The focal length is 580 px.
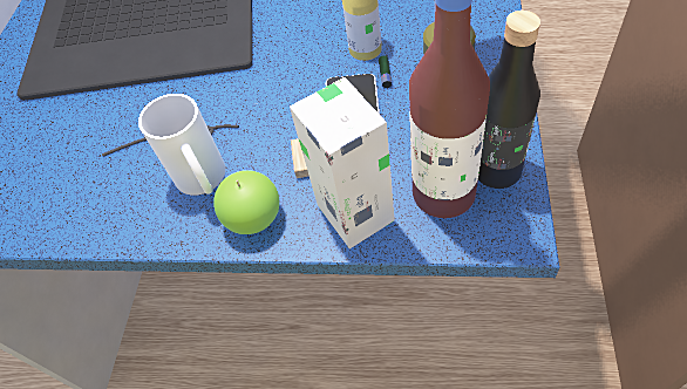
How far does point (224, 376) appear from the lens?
4.172 feet

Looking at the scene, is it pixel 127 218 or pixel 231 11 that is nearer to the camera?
pixel 127 218

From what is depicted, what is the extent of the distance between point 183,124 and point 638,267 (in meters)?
0.842

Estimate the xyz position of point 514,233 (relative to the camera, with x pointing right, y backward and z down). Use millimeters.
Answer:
(194, -653, 44)

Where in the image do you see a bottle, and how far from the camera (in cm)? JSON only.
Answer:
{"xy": [511, 103], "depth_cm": 56.5}

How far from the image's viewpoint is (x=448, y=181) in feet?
1.997

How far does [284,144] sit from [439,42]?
32.5 centimetres

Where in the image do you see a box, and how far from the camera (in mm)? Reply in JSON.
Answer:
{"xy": [346, 159], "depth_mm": 537}

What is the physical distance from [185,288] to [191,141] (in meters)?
0.812

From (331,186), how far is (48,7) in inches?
26.15

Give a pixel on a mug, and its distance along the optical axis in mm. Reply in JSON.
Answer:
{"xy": [183, 144], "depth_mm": 652}

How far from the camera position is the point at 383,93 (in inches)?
31.09

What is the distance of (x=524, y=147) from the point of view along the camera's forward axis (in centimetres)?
62.9

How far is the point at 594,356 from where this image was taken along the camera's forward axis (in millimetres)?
1198

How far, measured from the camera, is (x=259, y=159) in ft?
2.465

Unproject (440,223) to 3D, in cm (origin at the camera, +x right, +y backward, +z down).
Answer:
(11.3, -67.2, 3.3)

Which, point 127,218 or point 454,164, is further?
point 127,218

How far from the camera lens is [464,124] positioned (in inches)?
20.99

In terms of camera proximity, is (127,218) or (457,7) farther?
(127,218)

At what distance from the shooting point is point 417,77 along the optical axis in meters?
0.524
